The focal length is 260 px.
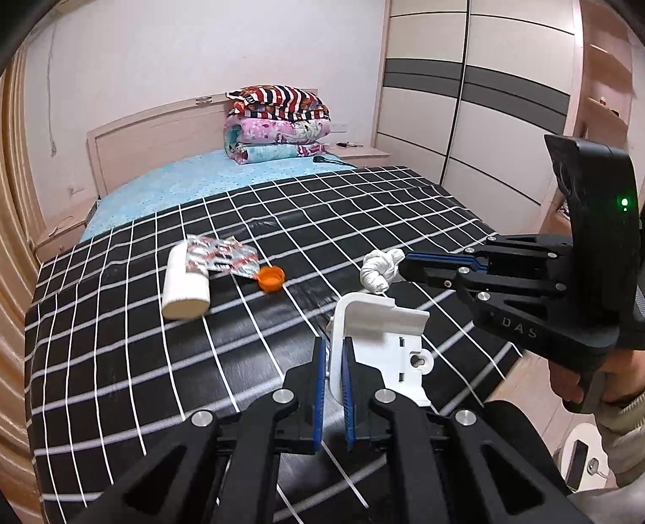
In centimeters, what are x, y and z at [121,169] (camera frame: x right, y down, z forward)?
(-143.0, -69.2, 135.9)

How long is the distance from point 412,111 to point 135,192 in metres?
2.135

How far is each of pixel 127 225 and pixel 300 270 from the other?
351 millimetres

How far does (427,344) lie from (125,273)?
392 mm

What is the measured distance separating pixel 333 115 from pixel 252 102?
94.0 centimetres

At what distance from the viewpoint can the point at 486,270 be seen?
14.3 centimetres

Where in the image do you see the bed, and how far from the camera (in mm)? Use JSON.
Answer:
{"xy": [112, 330], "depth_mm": 216}

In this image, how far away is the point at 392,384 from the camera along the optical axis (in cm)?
12.0

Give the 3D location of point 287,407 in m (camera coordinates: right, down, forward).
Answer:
(-0.011, 0.045, 0.071)

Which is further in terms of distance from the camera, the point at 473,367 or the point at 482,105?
the point at 482,105

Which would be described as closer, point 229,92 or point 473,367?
point 473,367

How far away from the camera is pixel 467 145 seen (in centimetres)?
154.2

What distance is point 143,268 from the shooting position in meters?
0.296

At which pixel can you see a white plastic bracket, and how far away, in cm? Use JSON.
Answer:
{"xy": [385, 342], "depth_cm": 13.3}

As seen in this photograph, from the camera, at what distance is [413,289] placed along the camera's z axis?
11.78 inches

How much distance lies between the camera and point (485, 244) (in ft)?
0.537

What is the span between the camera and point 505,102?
3.769 feet

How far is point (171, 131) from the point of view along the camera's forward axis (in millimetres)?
1442
